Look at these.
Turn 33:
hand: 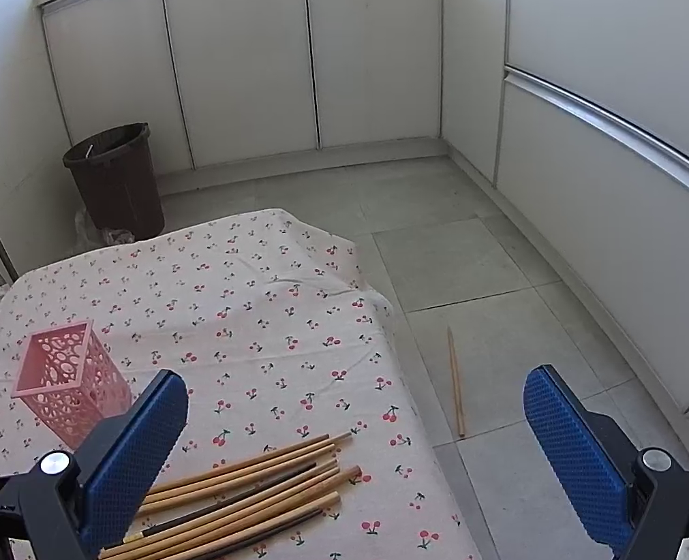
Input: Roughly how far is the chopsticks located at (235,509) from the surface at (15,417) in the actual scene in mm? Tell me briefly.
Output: About 292 mm apart.
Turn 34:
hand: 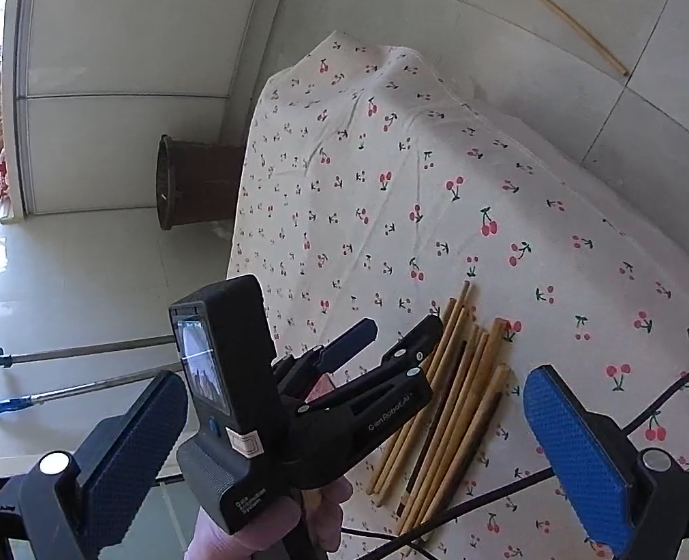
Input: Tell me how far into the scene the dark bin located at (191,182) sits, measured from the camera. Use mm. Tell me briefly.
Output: 993 mm from the camera.
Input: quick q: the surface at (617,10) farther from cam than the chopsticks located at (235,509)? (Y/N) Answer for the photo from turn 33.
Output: Y
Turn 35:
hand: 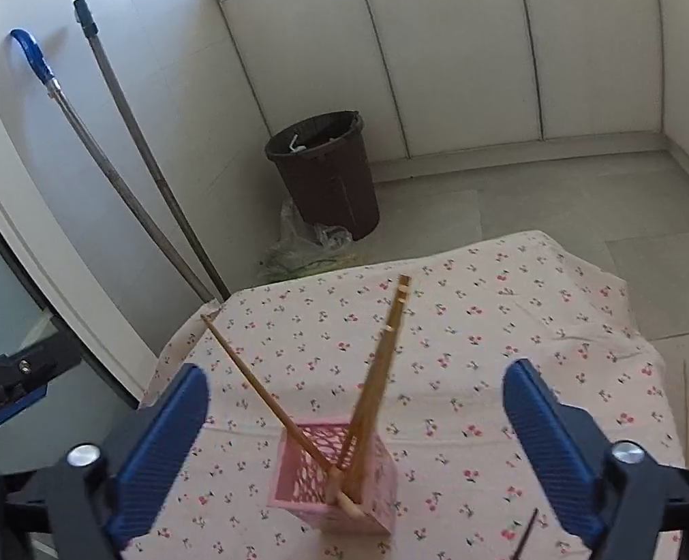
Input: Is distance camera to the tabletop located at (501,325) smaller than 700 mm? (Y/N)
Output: Y
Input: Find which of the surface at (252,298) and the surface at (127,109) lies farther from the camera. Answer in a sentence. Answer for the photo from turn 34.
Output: The surface at (127,109) is further.
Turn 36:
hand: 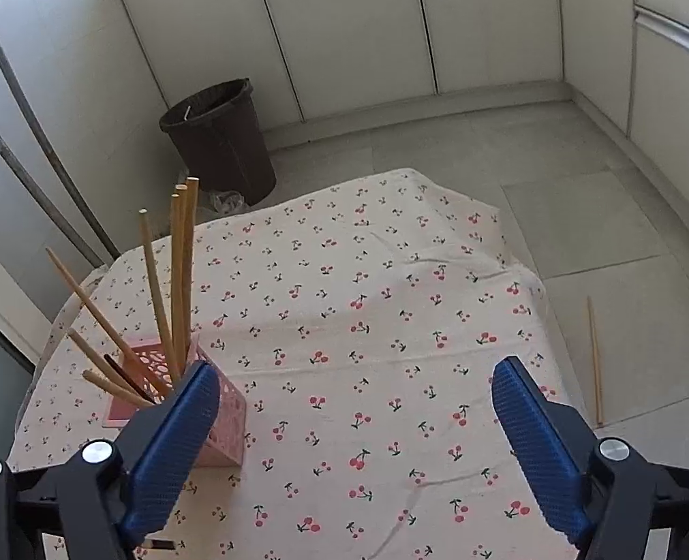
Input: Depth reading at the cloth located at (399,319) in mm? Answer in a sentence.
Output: It's roughly 386 mm from the lens.
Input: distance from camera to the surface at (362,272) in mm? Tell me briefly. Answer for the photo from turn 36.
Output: Somewhere near 433 mm.
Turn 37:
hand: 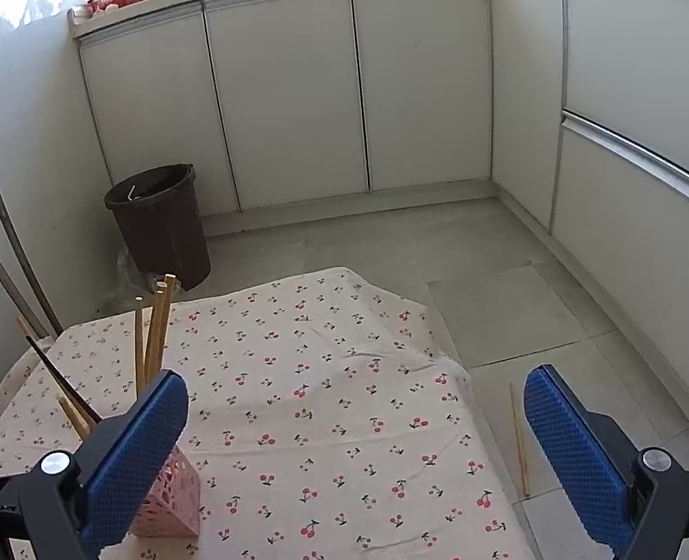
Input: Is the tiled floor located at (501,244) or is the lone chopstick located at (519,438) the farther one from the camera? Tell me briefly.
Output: Probably the tiled floor.
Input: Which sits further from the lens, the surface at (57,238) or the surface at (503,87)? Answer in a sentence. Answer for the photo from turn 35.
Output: I'd go with the surface at (503,87).
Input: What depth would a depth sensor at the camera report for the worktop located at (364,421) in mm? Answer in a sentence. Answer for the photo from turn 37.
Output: The worktop located at (364,421) sits about 403 mm away.
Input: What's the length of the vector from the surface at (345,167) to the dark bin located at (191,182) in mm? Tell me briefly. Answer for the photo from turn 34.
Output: 752 mm
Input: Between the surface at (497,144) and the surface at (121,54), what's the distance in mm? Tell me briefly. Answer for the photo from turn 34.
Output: Roughly 1051 mm in a straight line.
